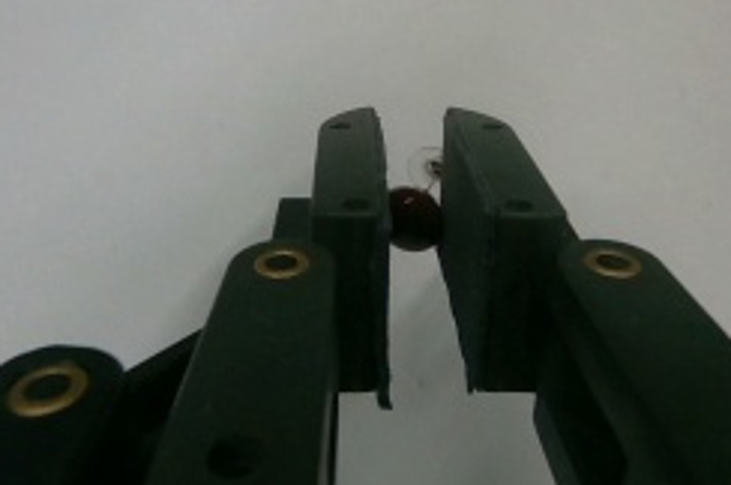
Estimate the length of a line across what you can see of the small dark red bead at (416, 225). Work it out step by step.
Actual size ≈ 1.0 cm
Edge pixels: (416, 190), (416, 249)
Apparent size = 249 - 190 = 59 px
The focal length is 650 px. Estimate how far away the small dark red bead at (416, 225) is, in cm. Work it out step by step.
Distance from the camera = focal length × actual size / apparent size = 650 × 1.0 / 59 = 11.0 cm
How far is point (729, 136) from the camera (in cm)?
14.7
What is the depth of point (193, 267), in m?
0.136
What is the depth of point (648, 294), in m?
0.072
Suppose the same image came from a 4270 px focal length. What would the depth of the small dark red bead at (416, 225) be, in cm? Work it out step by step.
Distance from the camera = focal length × actual size / apparent size = 4270 × 1.0 / 59 = 72.4 cm
